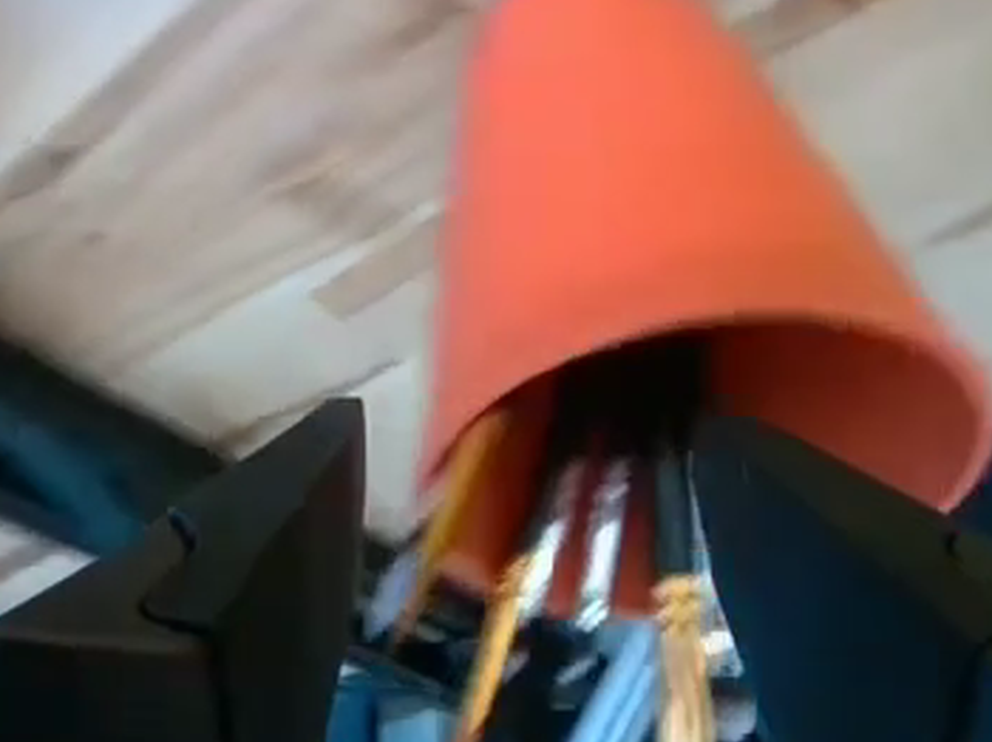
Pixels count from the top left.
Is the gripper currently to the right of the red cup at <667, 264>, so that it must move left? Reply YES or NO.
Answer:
NO
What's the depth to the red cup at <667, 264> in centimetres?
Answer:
about 11.6 cm
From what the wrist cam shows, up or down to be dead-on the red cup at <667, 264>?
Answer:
up
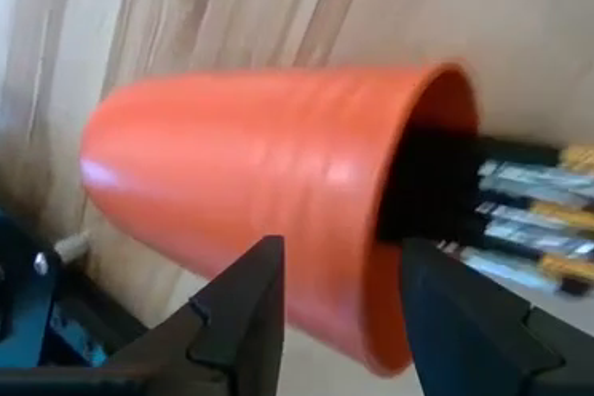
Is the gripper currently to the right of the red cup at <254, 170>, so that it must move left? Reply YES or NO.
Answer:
YES
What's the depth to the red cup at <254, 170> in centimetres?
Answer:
about 12.7 cm
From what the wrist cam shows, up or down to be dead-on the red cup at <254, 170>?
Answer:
up
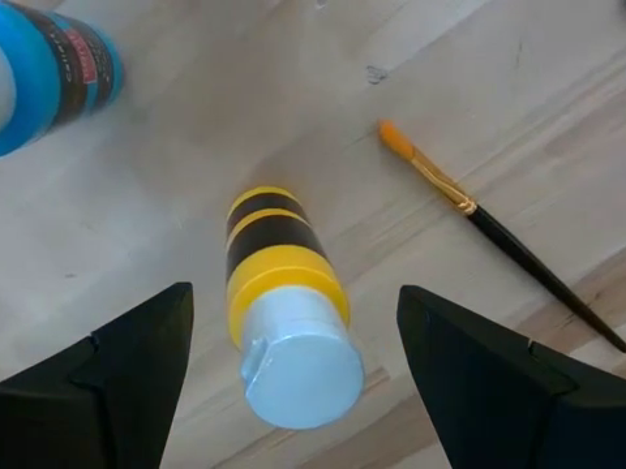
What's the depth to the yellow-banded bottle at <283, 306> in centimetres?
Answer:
about 9.7 cm
